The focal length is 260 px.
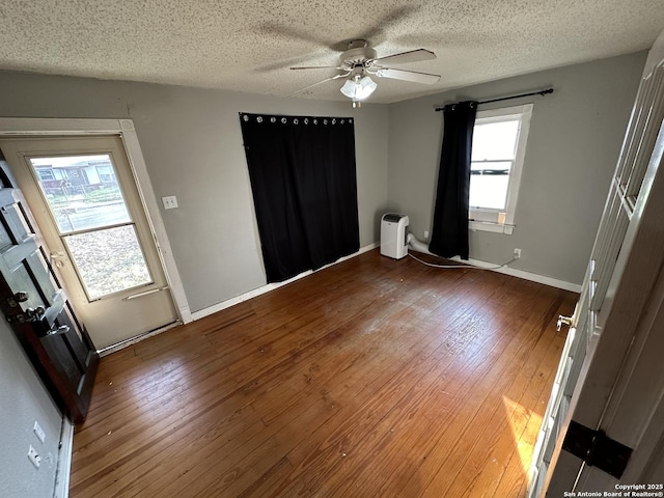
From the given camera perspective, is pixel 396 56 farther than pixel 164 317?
No

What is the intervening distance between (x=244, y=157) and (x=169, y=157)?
2.29 ft

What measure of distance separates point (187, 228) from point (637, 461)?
2936 millimetres

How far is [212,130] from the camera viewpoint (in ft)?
8.20

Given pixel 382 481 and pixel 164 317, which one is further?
pixel 164 317

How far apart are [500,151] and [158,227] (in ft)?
12.3

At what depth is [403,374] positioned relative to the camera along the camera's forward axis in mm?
1963

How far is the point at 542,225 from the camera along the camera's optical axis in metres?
2.92

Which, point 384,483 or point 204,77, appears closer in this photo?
point 384,483

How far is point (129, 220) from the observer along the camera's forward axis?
229 cm

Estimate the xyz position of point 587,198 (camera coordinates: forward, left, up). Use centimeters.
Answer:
(258, -254, 50)

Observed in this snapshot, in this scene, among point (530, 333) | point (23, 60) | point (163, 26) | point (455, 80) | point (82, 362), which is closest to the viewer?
point (163, 26)

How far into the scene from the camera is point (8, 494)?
103 centimetres

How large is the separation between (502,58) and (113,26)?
2600mm

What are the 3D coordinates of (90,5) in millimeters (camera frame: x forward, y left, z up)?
(1055, 980, 989)

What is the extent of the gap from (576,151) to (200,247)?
3.87 metres

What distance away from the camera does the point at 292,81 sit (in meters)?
2.35

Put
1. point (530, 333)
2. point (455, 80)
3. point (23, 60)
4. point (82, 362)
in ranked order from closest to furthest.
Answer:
point (23, 60) → point (82, 362) → point (530, 333) → point (455, 80)

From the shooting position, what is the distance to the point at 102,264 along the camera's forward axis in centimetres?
225

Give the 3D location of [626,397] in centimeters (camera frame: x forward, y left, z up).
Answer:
(50, -56, -28)

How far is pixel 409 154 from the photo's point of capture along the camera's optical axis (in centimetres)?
384

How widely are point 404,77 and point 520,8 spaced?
65 centimetres

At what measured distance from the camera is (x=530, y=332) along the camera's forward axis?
7.54 ft
